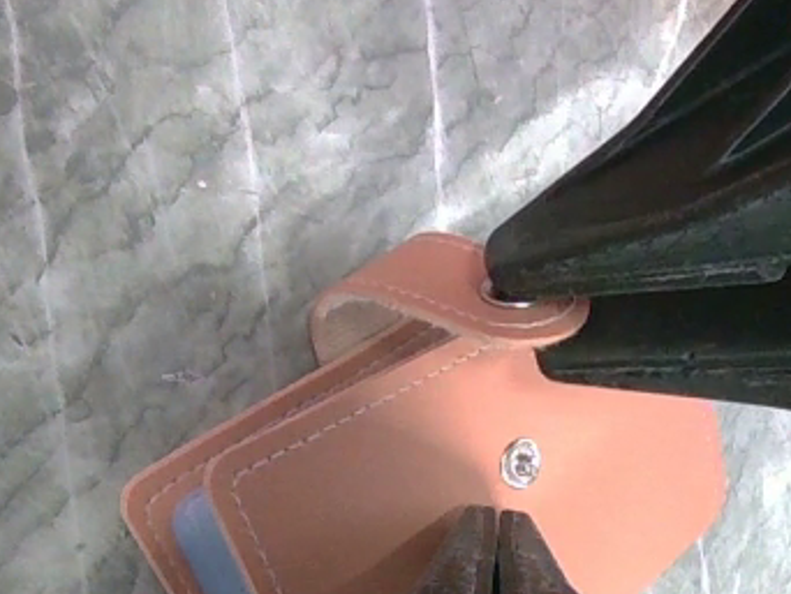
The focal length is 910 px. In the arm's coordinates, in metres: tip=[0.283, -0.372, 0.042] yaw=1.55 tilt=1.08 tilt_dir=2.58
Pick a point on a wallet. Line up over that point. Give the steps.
Wallet: at (285, 528)
Where the gripper would land: (400, 515)
Error right in the picture ≈ -0.038 m
Error up in the picture ≈ 0.003 m
Picture right, in the arm's axes = (cos(yaw), sin(yaw)) = (cos(1.55), sin(1.55)) = (0.021, 1.000)
Picture up, in the arm's axes = (-sin(yaw), cos(yaw)) = (-1.000, 0.021)
Move = error right × picture right + error up × picture up = -0.038 × (0.021, 1.000) + 0.003 × (-1.000, 0.021) = (-0.004, -0.038) m
Goal = tip + move = (0.283, -0.372) + (-0.004, -0.038) = (0.279, -0.410) m
Distance to move = √((-0.004)² + (-0.038)²) = 0.038 m
Lined up before the move (within 0.02 m)? 0.038 ≥ 0.02, so no
